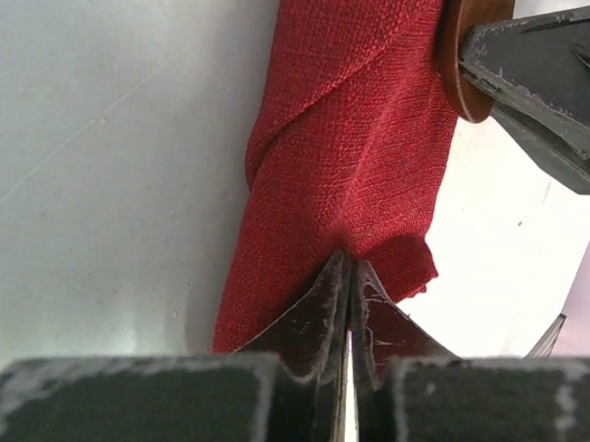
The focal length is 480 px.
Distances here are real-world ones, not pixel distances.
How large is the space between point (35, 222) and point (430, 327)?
0.715ft

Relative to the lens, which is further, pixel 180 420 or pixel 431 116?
pixel 431 116

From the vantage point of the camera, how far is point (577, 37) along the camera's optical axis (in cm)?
13.6

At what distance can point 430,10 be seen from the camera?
0.413ft

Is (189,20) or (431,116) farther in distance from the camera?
(431,116)

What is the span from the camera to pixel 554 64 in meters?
0.136

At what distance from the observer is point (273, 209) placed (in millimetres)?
116

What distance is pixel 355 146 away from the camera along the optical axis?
0.388 feet

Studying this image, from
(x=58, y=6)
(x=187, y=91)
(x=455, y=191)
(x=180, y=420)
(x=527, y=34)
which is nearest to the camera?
(x=180, y=420)

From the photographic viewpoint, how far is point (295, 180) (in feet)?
0.375

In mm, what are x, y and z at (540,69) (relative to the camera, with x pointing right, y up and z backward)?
(74, 46, -135)

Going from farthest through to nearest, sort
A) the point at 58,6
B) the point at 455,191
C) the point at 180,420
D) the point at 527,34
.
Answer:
1. the point at 455,191
2. the point at 527,34
3. the point at 58,6
4. the point at 180,420

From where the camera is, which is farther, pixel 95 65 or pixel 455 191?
pixel 455 191

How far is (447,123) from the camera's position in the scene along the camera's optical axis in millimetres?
161

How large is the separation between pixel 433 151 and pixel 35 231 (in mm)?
121

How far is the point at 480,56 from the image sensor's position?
0.134 m

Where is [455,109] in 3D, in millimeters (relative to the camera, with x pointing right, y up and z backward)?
(53, 37, -152)

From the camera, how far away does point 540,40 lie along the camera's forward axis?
13.5 centimetres

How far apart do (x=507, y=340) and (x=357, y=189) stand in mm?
382

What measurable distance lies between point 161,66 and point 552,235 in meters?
0.413

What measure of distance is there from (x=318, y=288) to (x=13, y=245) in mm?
60

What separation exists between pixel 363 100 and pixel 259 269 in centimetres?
4.8

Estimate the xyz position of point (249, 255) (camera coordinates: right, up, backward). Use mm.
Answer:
(-11, -8, -120)
